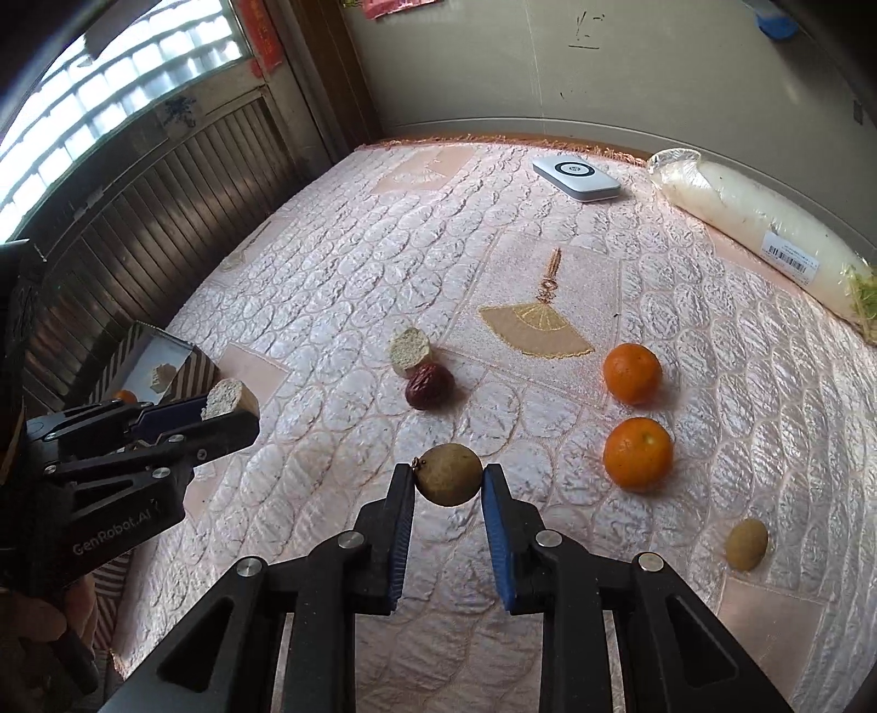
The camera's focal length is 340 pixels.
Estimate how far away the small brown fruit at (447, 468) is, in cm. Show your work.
Physical span ~ 2.2 cm
Edge pixels: (444, 444), (453, 505)
Span in pixels = sqrt((453 - 444)**2 + (505 - 444)**2) = 62 px
Depth = focal length * physical span / span in pixels = 340 * 2.2 / 62 = 12.1 cm
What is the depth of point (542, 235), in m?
0.25
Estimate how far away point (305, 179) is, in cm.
56.2
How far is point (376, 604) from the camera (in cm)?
6.4
